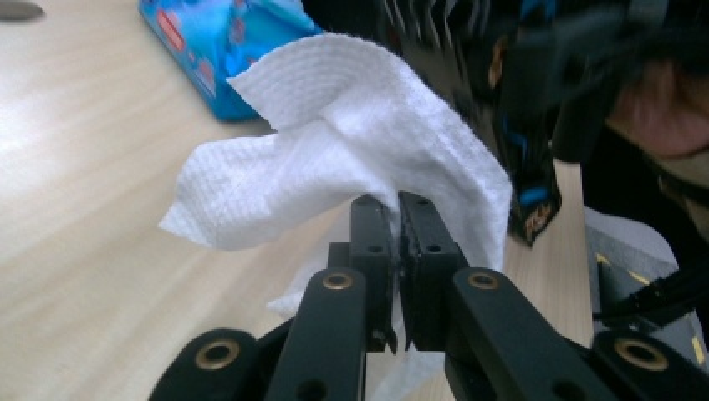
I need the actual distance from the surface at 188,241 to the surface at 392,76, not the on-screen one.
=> 6.1 in
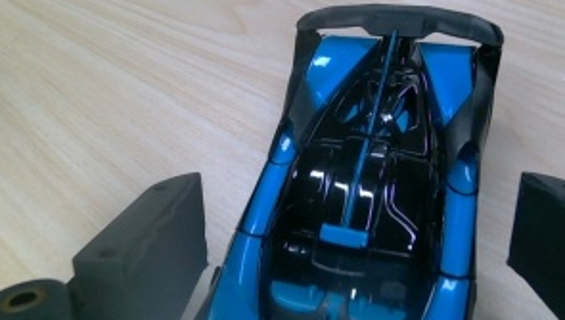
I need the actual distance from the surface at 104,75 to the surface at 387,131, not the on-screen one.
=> 5.8 in
